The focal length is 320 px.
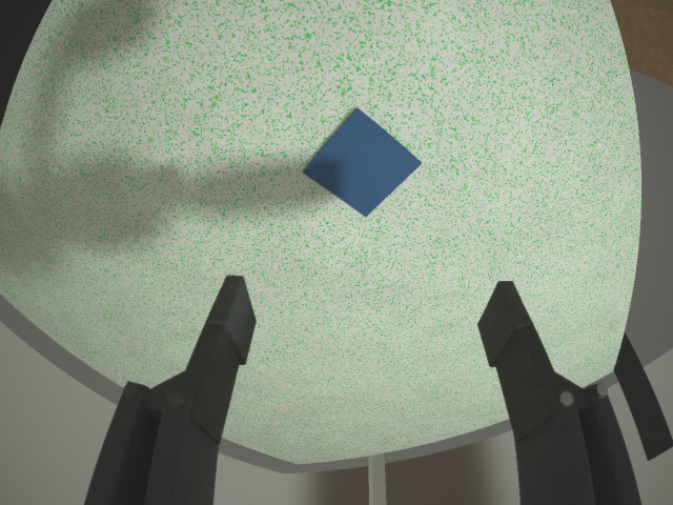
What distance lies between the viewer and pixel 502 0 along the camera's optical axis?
0.412 ft

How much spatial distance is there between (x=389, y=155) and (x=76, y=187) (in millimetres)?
264

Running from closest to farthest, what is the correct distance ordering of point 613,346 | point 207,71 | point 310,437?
point 207,71
point 613,346
point 310,437

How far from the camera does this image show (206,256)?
10.11 inches

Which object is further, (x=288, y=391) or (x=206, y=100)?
(x=288, y=391)

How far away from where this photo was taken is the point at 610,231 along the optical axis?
22.7 centimetres

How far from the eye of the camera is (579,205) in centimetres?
21.2

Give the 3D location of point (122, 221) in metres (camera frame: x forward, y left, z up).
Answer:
(0.234, 0.187, 0.027)

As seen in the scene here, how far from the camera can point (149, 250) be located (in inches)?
10.03

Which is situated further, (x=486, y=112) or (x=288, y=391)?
(x=288, y=391)

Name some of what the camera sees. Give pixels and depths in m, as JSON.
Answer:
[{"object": "tile", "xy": [362, 163], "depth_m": 0.198}]

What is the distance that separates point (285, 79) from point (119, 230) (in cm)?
20.0

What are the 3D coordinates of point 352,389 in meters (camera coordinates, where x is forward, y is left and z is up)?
(0.408, -0.022, -0.188)

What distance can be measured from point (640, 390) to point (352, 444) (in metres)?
2.469

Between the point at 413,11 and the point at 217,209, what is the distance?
19.0cm

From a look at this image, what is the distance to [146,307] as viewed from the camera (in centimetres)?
30.9

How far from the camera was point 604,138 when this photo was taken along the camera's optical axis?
0.564 feet

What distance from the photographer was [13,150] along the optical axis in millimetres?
179
